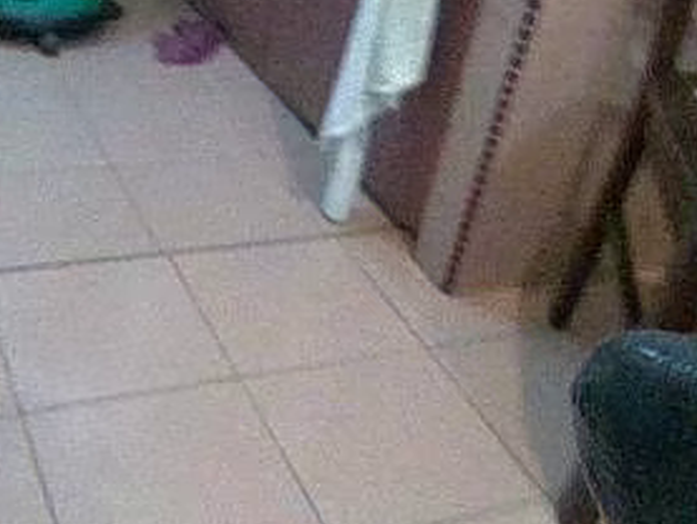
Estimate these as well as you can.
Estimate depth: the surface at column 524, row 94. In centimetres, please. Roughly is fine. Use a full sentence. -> The depth of the surface at column 524, row 94 is 131 centimetres.
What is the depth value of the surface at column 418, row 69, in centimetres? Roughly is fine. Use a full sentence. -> The range from the camera to the surface at column 418, row 69 is 141 centimetres.
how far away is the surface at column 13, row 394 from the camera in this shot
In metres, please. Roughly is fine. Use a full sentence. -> The z-distance from the camera to the surface at column 13, row 394 is 1.12 metres.
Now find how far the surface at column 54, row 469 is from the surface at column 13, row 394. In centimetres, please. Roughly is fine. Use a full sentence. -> In the real scene, the surface at column 13, row 394 and the surface at column 54, row 469 are separated by 12 centimetres, point to point.
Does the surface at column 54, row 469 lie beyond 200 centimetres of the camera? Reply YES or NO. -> NO.
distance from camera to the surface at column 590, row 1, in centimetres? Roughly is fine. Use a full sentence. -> From the lens, the surface at column 590, row 1 is about 128 centimetres away.
